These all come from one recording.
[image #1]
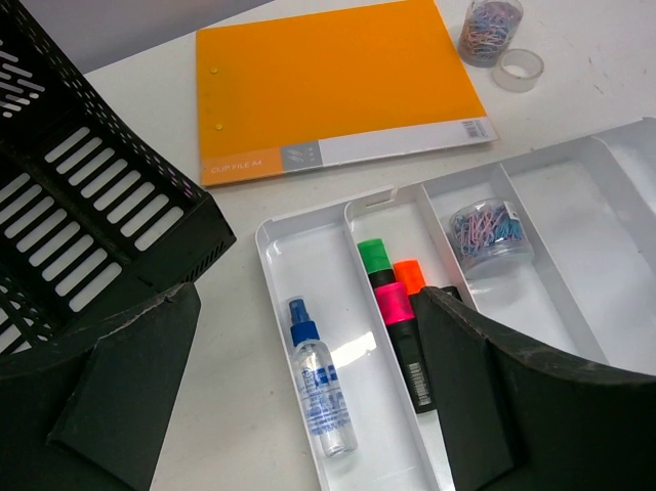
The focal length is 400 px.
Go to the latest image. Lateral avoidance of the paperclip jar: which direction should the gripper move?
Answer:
Left
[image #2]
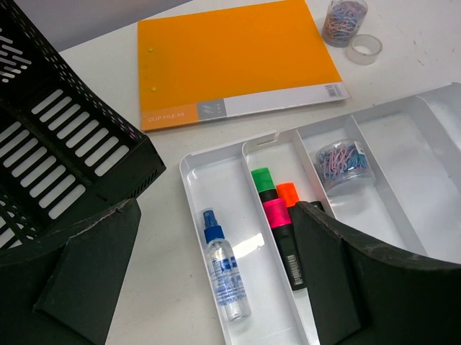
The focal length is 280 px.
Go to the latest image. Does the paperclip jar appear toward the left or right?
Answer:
Right
